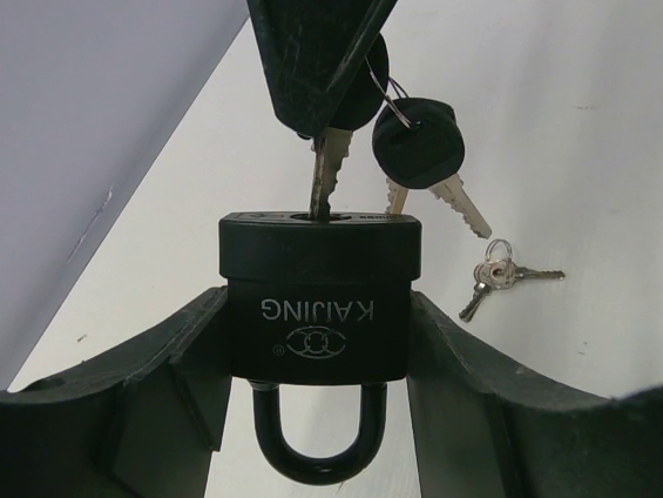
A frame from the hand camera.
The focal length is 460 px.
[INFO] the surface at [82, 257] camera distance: 21.6 in
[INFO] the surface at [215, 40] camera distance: 28.1 in
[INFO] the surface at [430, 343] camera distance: 4.1 in
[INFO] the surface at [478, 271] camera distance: 11.8 in
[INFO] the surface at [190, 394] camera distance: 3.9 in
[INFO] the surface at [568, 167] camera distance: 12.2 in
